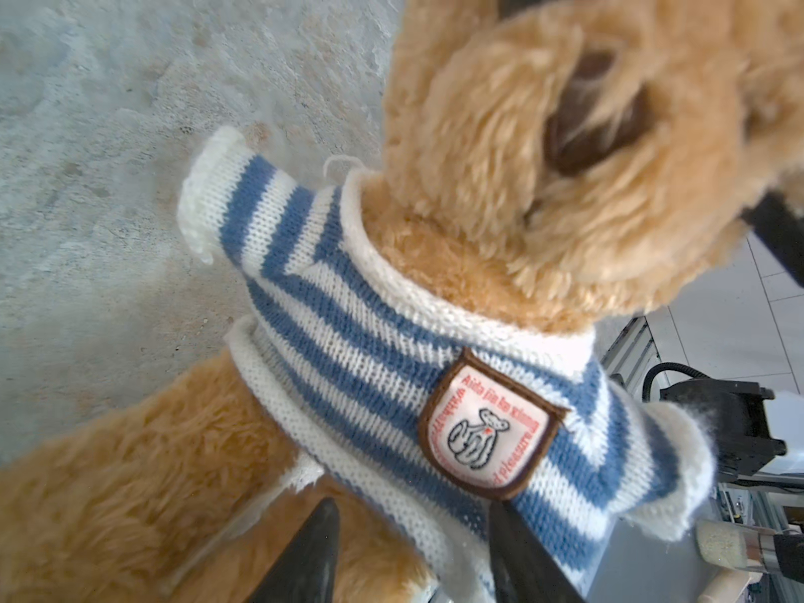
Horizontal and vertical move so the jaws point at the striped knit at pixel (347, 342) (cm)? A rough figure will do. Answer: Left by 2 cm, then up by 4 cm.
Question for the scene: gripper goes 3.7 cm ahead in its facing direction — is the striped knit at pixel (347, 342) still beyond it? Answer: No.
